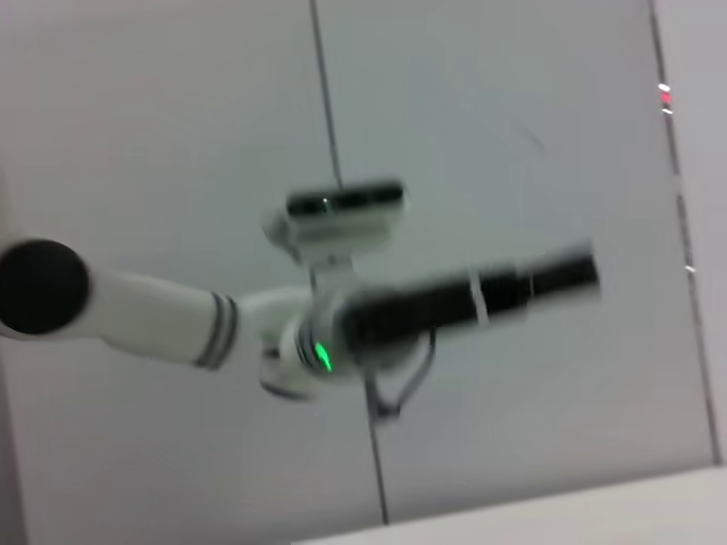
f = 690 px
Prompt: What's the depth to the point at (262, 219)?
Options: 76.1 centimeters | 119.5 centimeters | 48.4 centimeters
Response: 76.1 centimeters

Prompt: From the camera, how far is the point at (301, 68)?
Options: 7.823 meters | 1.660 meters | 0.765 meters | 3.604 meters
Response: 0.765 meters

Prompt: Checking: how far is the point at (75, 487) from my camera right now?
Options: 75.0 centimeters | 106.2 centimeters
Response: 75.0 centimeters

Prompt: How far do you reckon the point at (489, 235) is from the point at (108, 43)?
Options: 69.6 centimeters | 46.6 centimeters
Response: 46.6 centimeters

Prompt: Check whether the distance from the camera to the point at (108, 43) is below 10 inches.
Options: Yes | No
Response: No

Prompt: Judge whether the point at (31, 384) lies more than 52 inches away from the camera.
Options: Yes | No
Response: No

